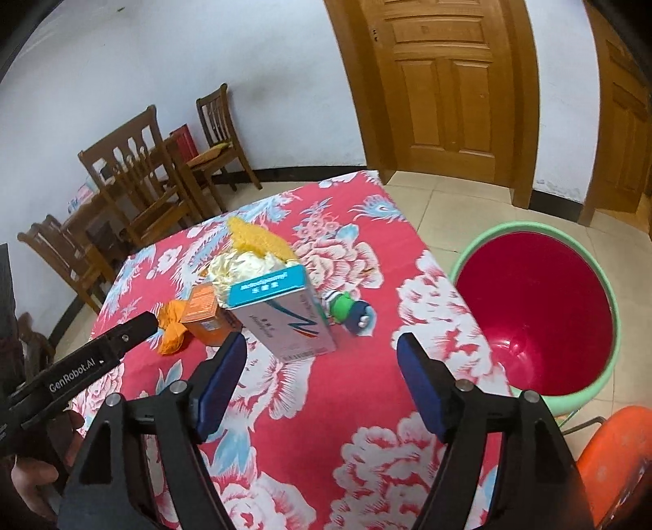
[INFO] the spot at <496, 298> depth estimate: 12.9 in.
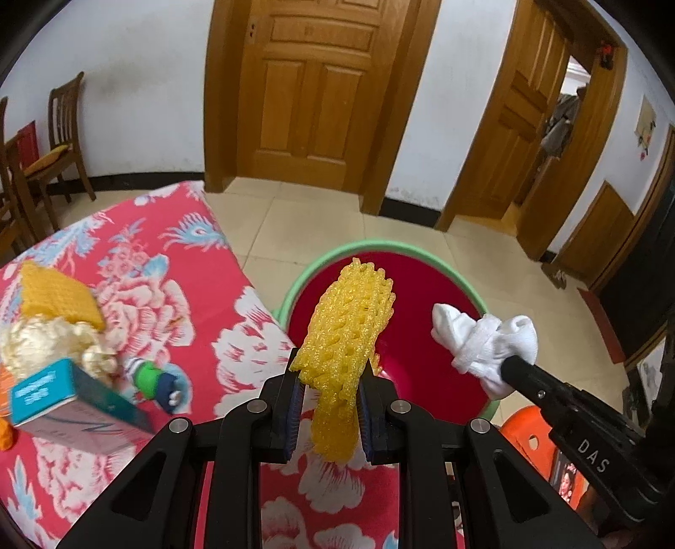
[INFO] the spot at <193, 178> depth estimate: 48.6 in.
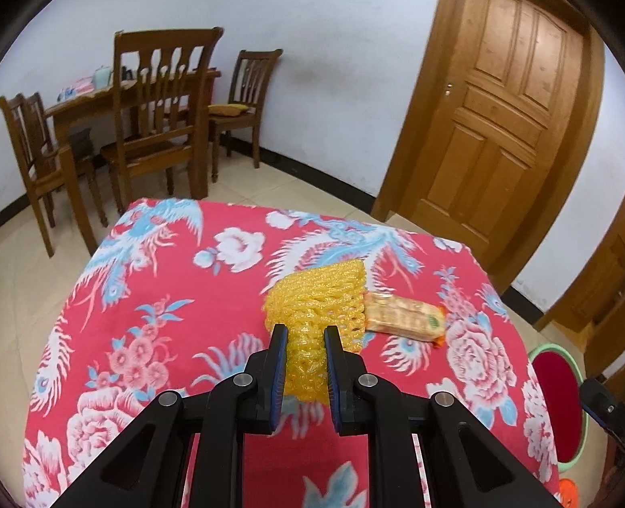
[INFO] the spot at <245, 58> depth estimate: 53.4 in.
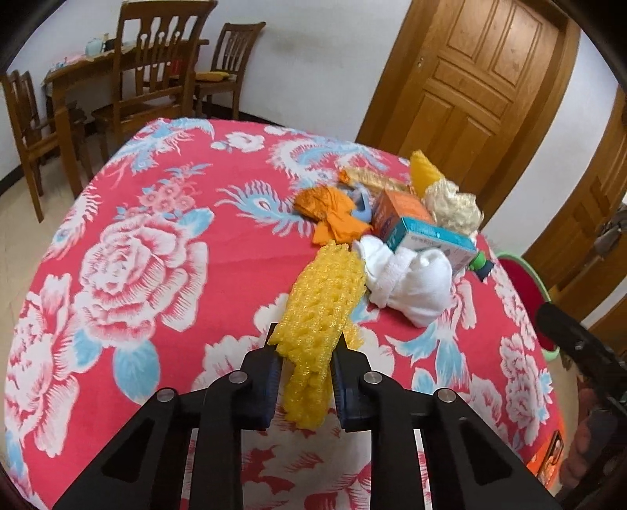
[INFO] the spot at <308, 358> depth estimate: 3.7 in.
